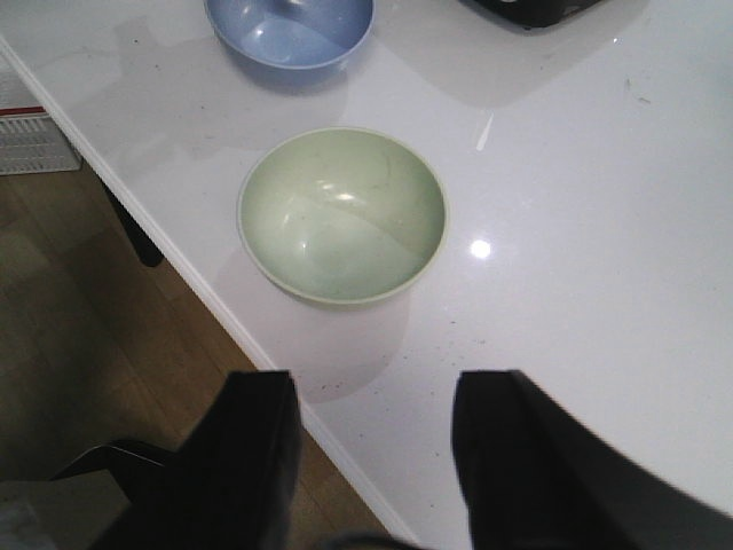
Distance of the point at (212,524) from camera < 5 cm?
no
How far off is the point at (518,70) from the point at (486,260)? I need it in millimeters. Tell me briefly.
Taking depth into account, the point at (486,260) and the point at (518,70) are 203 mm apart.
